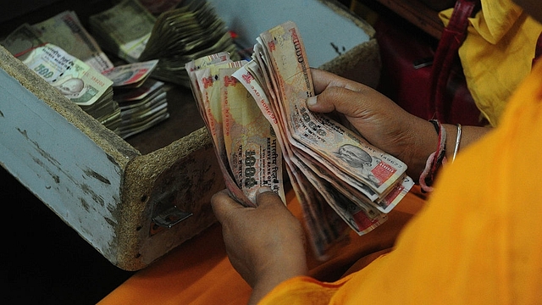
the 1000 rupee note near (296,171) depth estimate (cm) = 72.5
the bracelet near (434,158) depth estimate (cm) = 74.8
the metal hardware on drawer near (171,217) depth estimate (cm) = 76.8
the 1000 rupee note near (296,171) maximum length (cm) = 16.5
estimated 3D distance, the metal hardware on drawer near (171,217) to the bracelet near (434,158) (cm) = 23.0
